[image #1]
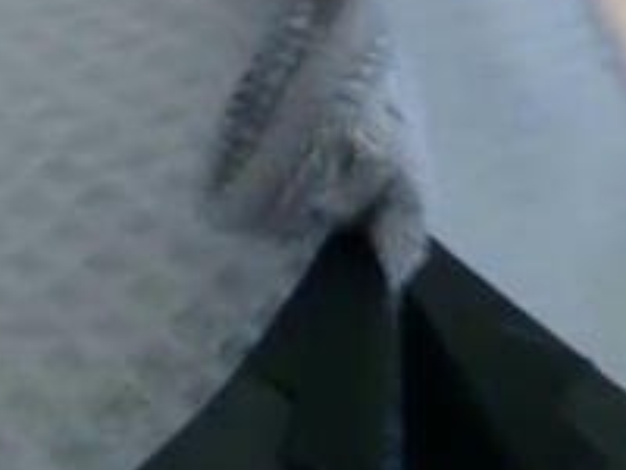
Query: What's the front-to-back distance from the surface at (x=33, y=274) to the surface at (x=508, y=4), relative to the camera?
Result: 85 millimetres
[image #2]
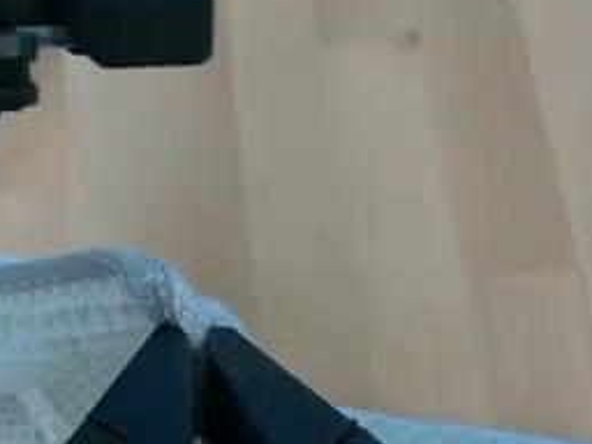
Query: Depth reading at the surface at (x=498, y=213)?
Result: 367 millimetres
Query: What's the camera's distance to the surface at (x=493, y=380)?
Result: 343 millimetres
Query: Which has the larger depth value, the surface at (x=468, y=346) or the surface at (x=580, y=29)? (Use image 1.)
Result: the surface at (x=580, y=29)
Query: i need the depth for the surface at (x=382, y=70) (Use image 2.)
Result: 394 millimetres
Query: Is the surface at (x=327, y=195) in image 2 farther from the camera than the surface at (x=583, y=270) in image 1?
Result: yes
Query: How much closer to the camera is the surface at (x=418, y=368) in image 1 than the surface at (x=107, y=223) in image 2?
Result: 281 millimetres
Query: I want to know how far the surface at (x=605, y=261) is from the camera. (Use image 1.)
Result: 252 millimetres
